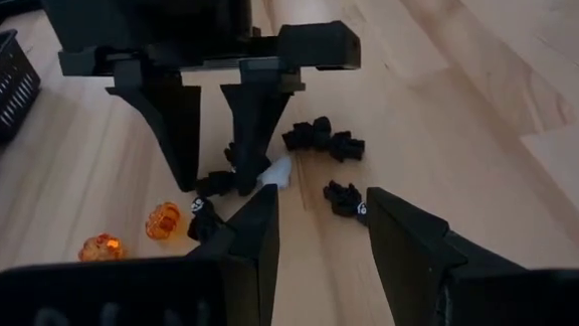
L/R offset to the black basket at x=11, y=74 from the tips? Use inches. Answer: 11.2 in left
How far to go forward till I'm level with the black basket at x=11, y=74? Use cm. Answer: about 20.3 cm
